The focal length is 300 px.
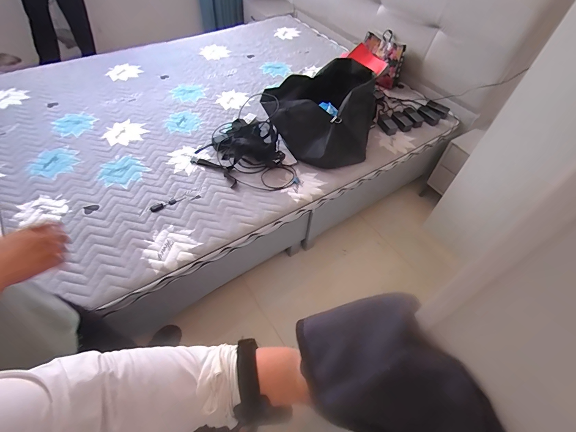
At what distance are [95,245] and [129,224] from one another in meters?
0.137

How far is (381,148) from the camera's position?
5.184 feet

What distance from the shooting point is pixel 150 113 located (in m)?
1.672

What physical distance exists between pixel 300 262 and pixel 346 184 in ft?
1.705

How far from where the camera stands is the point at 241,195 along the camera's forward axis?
1.322 meters

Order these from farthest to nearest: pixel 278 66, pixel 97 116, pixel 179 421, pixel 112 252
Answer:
pixel 278 66 → pixel 97 116 → pixel 112 252 → pixel 179 421

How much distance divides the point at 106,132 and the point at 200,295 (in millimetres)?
952

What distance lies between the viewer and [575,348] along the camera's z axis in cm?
73.1

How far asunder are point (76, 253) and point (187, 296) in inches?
16.58

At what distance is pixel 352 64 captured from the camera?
1566 mm

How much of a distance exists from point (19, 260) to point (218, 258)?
29.34 inches

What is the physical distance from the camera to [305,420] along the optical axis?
3.643ft

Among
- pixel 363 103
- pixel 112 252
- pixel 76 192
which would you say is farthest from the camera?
pixel 363 103

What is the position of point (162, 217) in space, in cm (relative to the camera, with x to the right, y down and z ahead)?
(-50.5, 0.8, 121.9)

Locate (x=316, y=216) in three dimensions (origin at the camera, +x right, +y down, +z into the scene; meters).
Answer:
(0.130, 0.003, 1.401)

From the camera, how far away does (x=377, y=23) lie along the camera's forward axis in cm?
192.9

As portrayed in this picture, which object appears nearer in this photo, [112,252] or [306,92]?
[112,252]

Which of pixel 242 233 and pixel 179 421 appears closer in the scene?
pixel 179 421

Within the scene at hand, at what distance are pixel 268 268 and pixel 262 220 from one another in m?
0.438

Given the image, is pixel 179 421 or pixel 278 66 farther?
pixel 278 66

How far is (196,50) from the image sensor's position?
6.898ft

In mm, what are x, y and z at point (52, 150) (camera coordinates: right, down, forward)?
(-1087, -301, 1400)

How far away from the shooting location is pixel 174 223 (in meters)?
1.207
